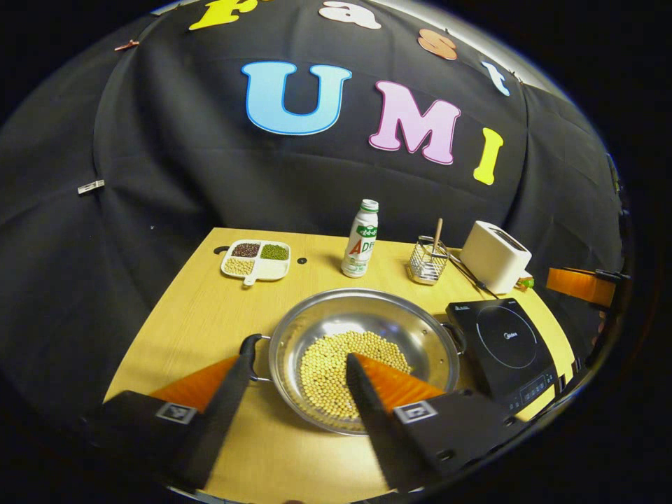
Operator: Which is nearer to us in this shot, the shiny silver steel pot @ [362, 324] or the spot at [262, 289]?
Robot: shiny silver steel pot @ [362, 324]
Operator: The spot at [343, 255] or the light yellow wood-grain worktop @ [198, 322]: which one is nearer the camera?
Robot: light yellow wood-grain worktop @ [198, 322]
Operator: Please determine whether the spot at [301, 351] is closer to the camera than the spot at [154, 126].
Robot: yes
